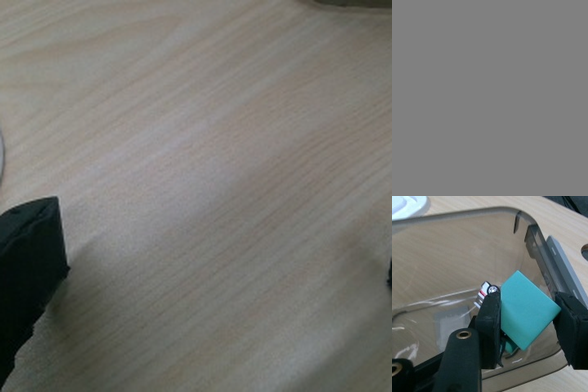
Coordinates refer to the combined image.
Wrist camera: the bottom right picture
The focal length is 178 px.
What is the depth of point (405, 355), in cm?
23.3
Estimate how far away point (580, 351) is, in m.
0.074
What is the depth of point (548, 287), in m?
0.163
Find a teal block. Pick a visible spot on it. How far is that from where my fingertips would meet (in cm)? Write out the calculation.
Where the fingertips would meet: pixel (527, 304), depth: about 11.2 cm
Teal block: pixel (526, 307), depth: about 9.2 cm
Forward = object depth - fingertip depth = 9.2 - 11.2 = -2.0 cm
Right of the fingertips: about -0.2 cm
Down from the fingertips: about 0.0 cm
Distance = sqrt(forward^2 + right^2 + down^2) = sqrt((-2.0)^2 + (-0.2)^2 + 0.0^2) = 2.0 cm
